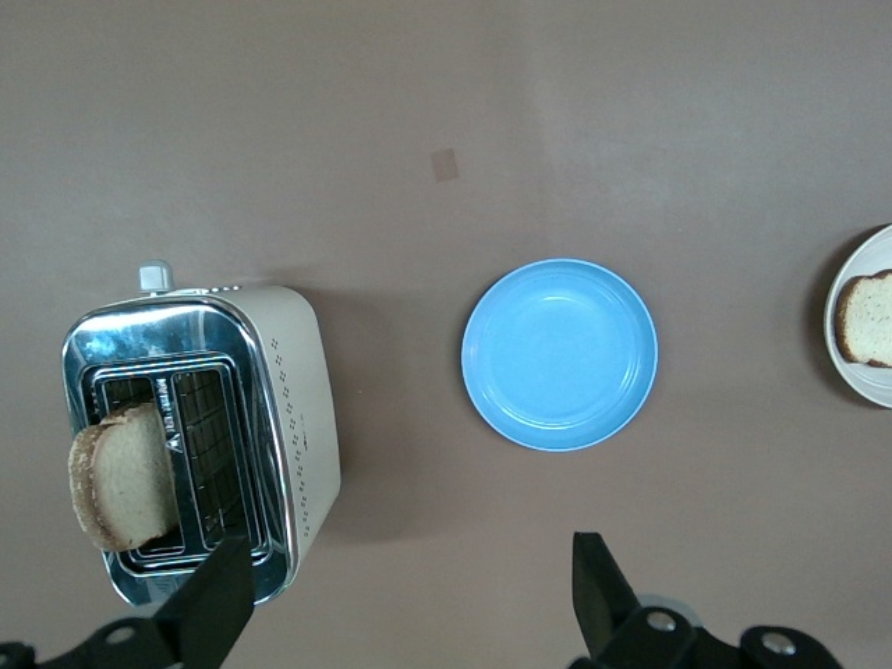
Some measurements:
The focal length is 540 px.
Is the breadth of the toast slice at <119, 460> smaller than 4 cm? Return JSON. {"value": false}
